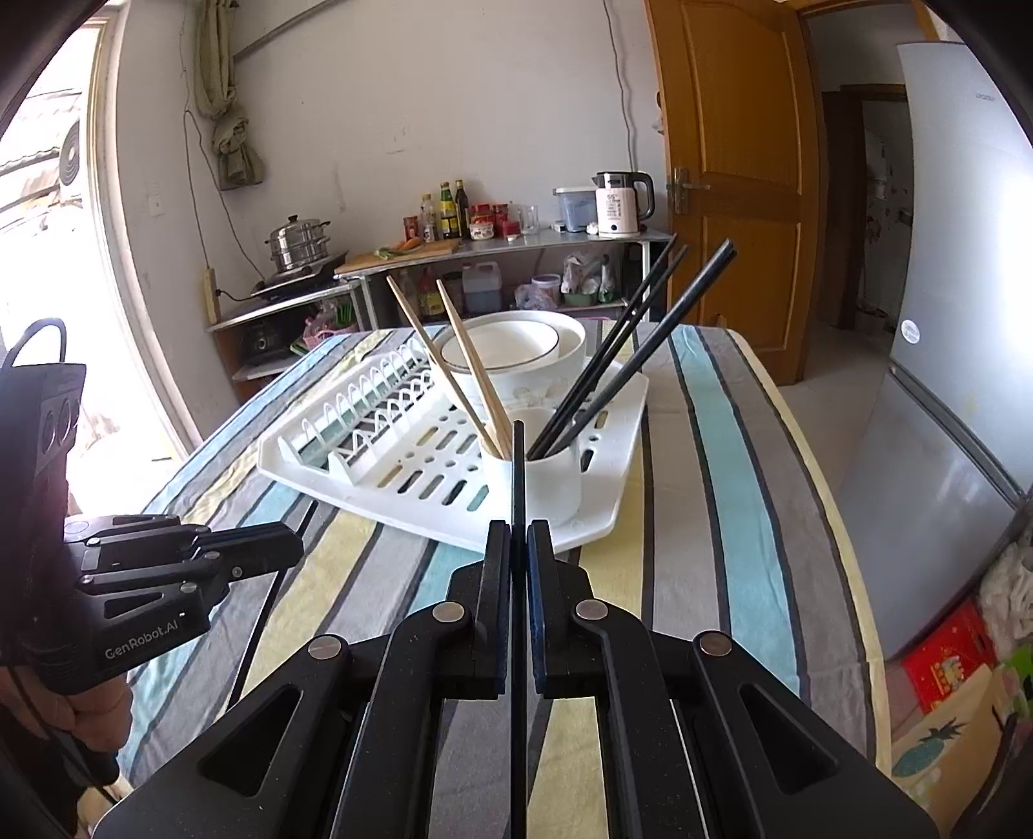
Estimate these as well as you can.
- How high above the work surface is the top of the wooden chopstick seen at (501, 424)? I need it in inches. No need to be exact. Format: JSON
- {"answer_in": 5}
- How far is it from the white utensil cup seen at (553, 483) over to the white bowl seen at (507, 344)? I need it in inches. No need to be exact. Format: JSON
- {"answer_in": 9}
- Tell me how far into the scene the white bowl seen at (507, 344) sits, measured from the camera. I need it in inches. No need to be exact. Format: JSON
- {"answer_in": 17}
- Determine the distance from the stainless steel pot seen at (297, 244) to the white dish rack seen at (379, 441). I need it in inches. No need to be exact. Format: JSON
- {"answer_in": 54}
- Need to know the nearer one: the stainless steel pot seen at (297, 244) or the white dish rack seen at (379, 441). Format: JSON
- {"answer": "white dish rack"}
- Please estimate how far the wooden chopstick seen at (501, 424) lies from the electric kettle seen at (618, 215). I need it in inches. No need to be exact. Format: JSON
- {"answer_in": 47}
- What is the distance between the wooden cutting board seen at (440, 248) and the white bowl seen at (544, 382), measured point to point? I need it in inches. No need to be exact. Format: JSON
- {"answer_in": 46}
